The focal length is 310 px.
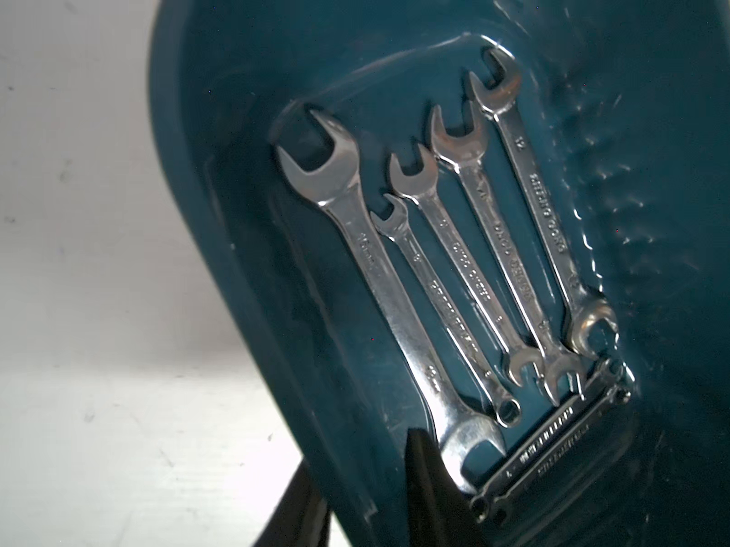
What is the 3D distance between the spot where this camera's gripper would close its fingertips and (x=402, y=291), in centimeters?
5.5

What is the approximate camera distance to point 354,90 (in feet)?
0.399

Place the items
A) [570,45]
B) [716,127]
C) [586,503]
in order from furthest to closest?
[586,503]
[570,45]
[716,127]

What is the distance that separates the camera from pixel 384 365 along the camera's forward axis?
0.131 metres

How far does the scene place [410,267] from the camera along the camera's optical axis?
13.1cm

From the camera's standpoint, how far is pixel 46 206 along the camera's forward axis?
4.34 inches

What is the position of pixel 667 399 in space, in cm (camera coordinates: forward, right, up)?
(15.0, 15.2, -5.9)

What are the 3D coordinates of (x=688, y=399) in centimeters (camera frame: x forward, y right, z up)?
(14.3, 15.5, -5.7)

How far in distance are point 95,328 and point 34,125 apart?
0.227 feet

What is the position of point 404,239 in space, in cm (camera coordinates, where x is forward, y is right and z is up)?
(12.9, 1.6, 1.4)

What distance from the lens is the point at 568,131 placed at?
137 millimetres

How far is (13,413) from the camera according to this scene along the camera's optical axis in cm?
11.1

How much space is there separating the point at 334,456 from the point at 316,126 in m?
0.105

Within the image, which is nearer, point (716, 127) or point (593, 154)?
point (716, 127)

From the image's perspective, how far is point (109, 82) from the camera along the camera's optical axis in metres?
0.112

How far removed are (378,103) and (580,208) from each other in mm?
107

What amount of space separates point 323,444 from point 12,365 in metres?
0.118

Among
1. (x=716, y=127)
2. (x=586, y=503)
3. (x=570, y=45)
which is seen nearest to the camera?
(x=716, y=127)

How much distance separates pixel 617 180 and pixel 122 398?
218mm

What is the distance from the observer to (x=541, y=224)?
5.56 inches

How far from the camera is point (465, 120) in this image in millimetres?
131

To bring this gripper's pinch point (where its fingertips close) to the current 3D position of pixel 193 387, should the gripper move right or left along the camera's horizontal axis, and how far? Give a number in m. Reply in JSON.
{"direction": "left", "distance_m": 0.070}

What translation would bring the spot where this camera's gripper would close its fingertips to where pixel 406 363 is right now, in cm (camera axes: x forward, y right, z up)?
(3.6, 1.5, 1.3)

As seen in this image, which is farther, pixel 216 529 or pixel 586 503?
pixel 586 503

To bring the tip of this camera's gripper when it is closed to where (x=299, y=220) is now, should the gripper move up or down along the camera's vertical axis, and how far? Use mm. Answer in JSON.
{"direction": "up", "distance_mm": 69}

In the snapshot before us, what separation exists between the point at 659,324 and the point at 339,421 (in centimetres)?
15.4

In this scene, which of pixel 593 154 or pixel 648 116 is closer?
pixel 648 116
